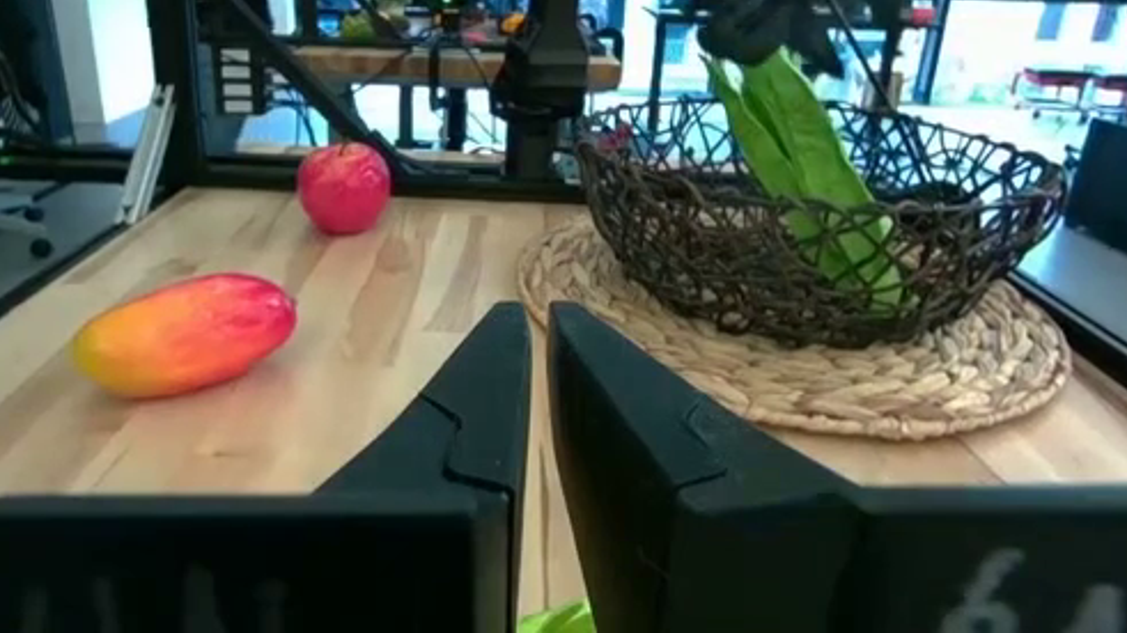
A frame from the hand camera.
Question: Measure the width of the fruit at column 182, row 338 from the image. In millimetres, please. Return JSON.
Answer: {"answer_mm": 57}

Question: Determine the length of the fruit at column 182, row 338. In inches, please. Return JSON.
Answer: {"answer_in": 4.4}

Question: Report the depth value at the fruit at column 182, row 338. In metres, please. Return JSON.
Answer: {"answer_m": 0.394}

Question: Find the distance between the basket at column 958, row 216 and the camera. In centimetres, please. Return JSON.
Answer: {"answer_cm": 39.3}

